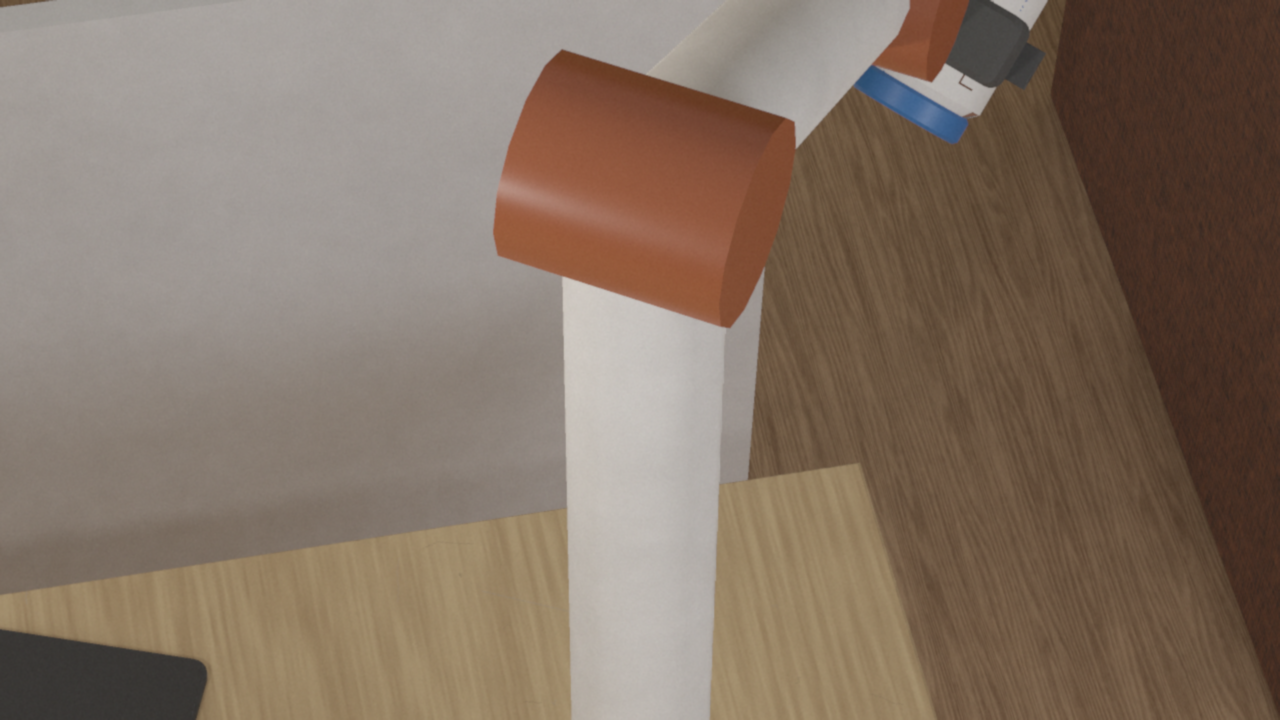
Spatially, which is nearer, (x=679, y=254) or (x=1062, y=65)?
(x=679, y=254)

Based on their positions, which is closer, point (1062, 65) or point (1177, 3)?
point (1177, 3)

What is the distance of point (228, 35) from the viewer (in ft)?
7.232

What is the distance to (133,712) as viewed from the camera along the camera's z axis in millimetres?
2081

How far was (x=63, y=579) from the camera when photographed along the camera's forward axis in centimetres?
259.7

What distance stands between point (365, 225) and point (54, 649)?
393 millimetres

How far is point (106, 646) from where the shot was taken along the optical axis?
210.8 cm

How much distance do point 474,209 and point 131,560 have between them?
40.8cm

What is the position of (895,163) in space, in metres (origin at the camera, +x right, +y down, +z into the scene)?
(0.225, -0.173, 3.277)

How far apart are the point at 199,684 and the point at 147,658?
0.115ft

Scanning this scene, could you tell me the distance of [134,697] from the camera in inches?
82.19

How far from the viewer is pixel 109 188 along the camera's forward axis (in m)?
2.288

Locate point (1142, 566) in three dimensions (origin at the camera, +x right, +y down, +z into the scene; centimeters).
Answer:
(40.8, 16.8, 301.5)

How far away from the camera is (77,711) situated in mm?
2081

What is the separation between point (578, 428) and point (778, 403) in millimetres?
1647

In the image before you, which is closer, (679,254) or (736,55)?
(679,254)

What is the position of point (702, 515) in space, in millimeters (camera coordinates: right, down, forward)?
(26, 64, 1516)

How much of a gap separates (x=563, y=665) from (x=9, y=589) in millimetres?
619

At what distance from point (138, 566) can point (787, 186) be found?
50.95 inches

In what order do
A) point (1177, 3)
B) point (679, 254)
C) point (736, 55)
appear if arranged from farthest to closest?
point (1177, 3)
point (736, 55)
point (679, 254)

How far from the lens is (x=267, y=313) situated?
2414mm

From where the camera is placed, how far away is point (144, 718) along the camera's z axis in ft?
6.821

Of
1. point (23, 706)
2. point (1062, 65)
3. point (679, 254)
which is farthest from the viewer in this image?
point (1062, 65)
